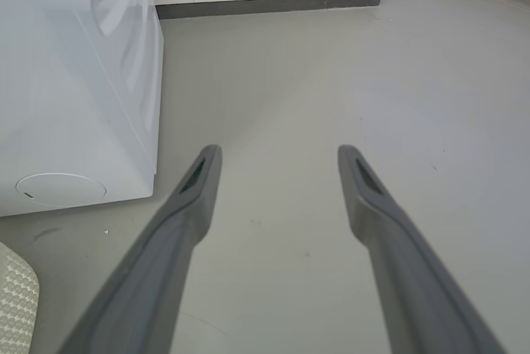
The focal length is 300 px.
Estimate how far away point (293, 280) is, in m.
0.46
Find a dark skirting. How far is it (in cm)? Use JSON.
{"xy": [265, 5], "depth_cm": 87.6}
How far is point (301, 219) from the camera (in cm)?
52.2
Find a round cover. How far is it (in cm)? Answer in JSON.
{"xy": [60, 189], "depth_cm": 43.0}
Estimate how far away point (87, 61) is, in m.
0.30
